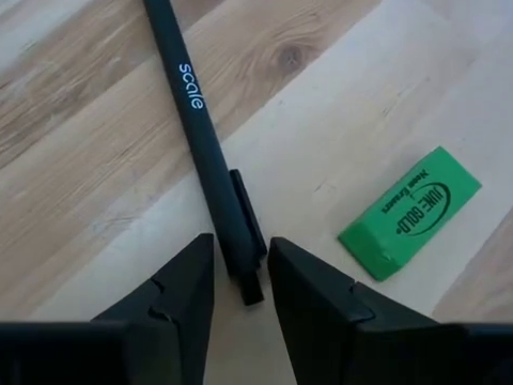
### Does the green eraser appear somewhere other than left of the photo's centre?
yes

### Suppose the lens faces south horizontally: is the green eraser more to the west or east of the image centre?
west

